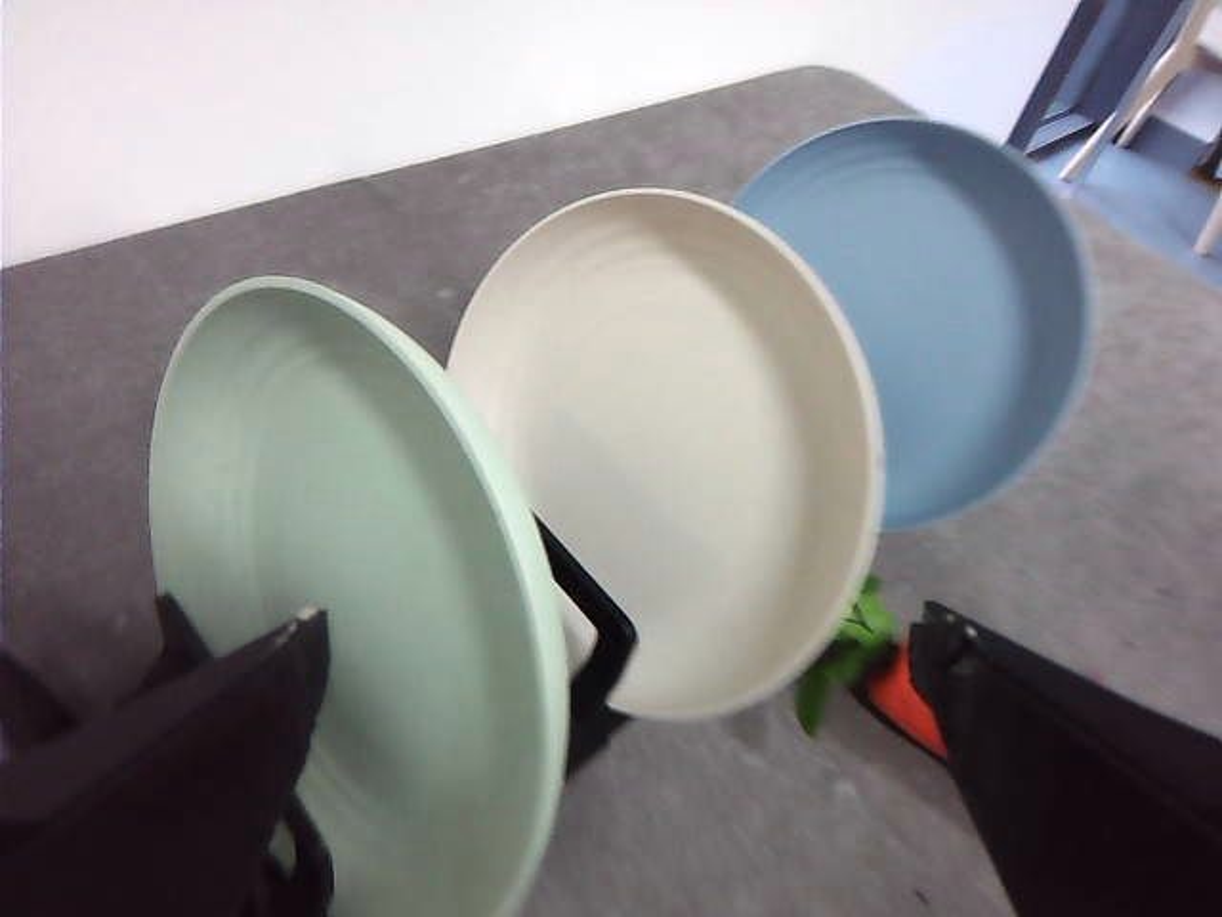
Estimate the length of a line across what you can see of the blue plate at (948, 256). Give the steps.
Real size ≈ 18.7 cm
Edge pixels: (861, 124), (1021, 469)
Apparent size = √((1021 - 861)² + (469 - 124)²) = 380 px
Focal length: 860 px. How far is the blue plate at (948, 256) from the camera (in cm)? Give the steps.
Distance from the camera = focal length × real size / apparent size = 860 × 18.7 / 380 = 42.3 cm
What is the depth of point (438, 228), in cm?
60.1
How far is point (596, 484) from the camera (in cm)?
36.7
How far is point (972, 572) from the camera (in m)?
0.471
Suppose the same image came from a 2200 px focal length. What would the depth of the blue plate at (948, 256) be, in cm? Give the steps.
Distance from the camera = focal length × real size / apparent size = 2200 × 18.7 / 380 = 108.3 cm
